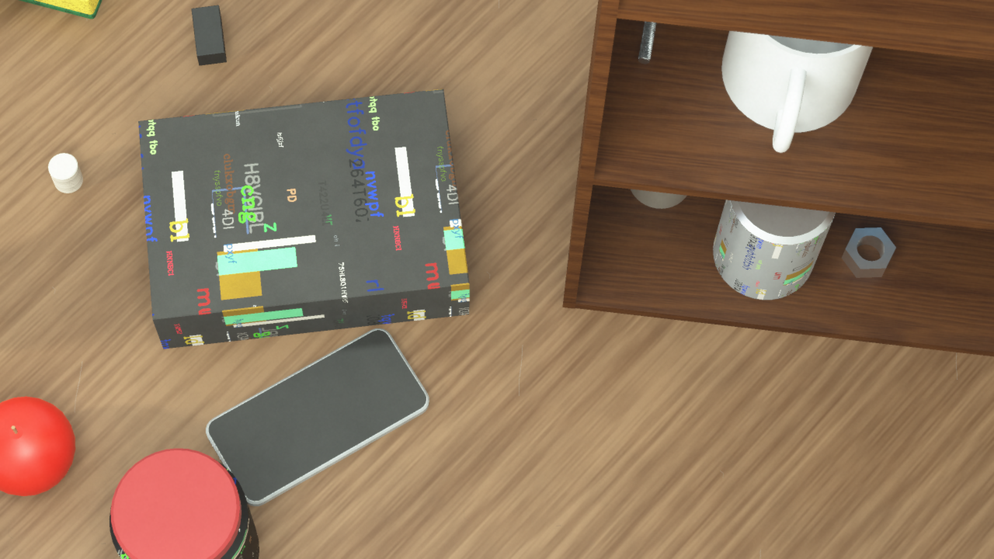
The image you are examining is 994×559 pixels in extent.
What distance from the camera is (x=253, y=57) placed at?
1607 mm

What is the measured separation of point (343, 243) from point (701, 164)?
286mm

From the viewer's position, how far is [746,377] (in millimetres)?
1516

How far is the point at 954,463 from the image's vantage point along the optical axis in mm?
1495

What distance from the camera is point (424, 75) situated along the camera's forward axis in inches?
63.13

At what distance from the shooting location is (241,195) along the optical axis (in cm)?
149.7

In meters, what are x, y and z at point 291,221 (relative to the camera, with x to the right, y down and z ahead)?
(-0.145, -0.041, 1.490)

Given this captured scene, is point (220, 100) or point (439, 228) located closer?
point (439, 228)

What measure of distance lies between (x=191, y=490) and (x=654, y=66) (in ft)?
1.325

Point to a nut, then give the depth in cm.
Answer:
(872, 240), 153.9 cm

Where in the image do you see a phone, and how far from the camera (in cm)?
(318, 416), 149.1 cm

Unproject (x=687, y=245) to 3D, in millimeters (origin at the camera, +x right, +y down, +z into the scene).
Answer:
(139, -25, 1545)

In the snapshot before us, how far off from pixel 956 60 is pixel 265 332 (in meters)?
0.517

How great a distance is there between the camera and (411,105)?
152.7 centimetres

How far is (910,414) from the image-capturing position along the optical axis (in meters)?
1.508

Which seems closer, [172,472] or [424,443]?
[172,472]

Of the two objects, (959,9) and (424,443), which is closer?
(959,9)

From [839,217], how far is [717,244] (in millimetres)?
105

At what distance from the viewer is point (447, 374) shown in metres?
1.513
